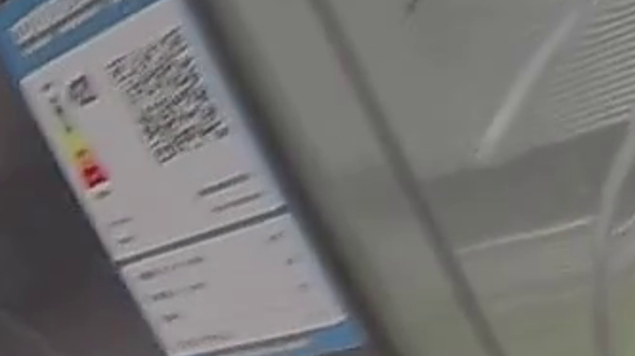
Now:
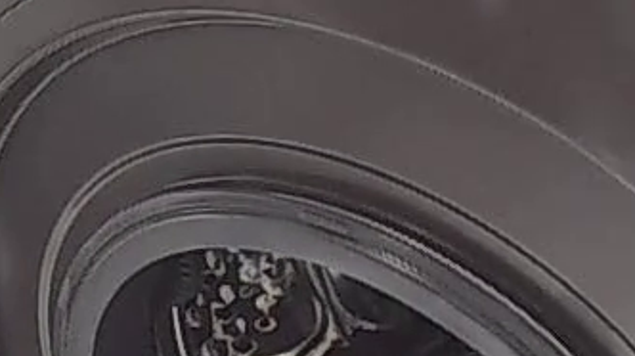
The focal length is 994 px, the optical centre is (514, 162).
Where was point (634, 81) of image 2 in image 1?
[130, 337]
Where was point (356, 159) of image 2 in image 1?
out of view
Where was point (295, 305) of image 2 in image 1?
out of view
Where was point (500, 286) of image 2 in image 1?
out of view
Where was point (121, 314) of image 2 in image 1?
out of view
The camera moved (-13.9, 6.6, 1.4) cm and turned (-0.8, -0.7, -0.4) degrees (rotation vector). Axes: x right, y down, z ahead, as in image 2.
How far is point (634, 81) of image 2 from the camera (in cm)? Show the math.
Same point in image 1: (130, 337)
Lens distortion: too large to triangulate
Depth by eye: about 25.6 cm
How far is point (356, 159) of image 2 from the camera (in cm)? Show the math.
Same point in image 1: out of view, so can't triangulate
Depth by eye: about 32.0 cm
